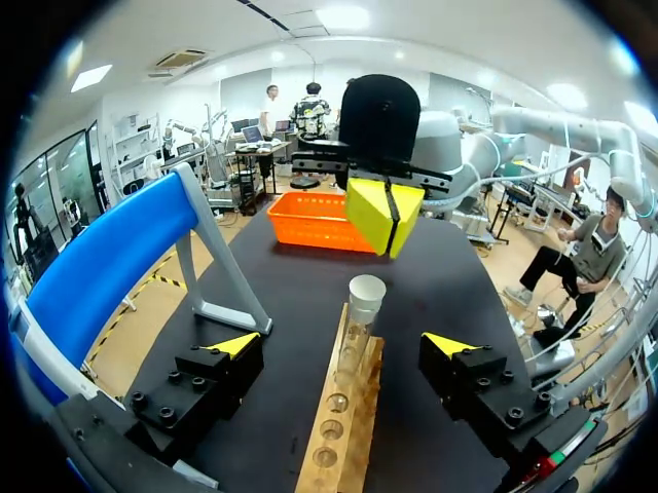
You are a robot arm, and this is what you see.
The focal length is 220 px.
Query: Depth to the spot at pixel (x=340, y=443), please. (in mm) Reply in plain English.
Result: The depth is 144 millimetres.
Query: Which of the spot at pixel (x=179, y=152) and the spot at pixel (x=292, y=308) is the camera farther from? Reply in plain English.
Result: That's the spot at pixel (x=179, y=152).
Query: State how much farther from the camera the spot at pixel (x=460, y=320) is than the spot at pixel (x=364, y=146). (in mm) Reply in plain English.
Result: It's 201 millimetres farther away.
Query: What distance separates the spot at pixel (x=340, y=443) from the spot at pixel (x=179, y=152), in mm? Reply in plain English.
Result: Best guess: 4801 millimetres.
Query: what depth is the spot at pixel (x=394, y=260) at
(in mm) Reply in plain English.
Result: I'd estimate 507 millimetres.
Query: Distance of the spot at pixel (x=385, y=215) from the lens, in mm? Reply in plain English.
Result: Roughly 92 millimetres.
